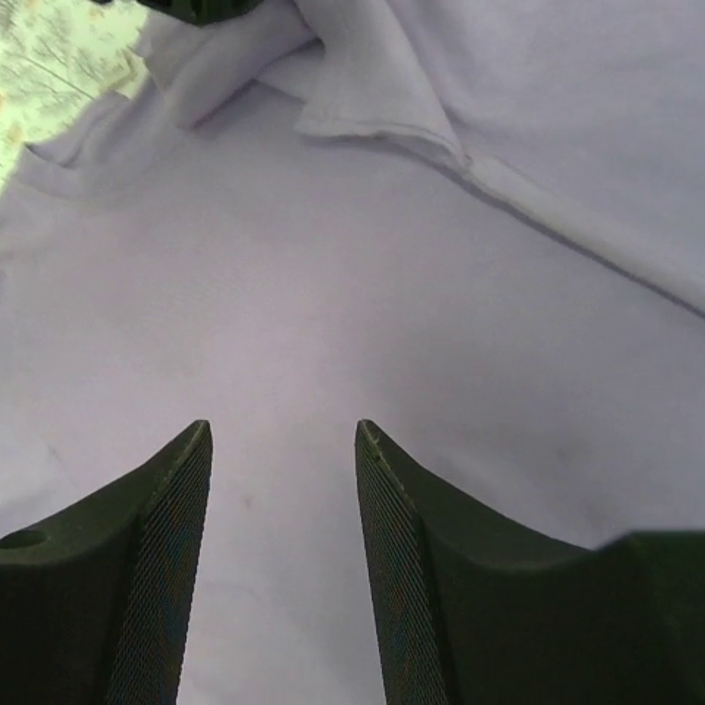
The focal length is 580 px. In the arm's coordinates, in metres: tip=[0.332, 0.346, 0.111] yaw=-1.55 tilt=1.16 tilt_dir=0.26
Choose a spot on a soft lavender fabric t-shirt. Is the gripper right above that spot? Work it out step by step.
Soft lavender fabric t-shirt: pixel (254, 278)
Where the gripper would land: (396, 453)
Gap right in the picture ~ -0.065 m
Gap up in the picture ~ 0.084 m
Picture right, in the arm's axes = (cos(yaw), sin(yaw)) = (cos(-1.55), sin(-1.55)) = (0.021, -1.000)
Picture up, in the arm's axes = (-sin(yaw), cos(yaw)) = (1.000, 0.021)
Move = gap right * picture right + gap up * picture up = -0.065 * (0.021, -1.000) + 0.084 * (1.000, 0.021) = (0.083, 0.067) m
New position = tip + move = (0.332, 0.346) + (0.083, 0.067) = (0.415, 0.413) m
Length of the move = sqrt(0.083**2 + 0.067**2) = 0.107 m
Lined up (within 0.02 m)? 0.107 >= 0.02, so no
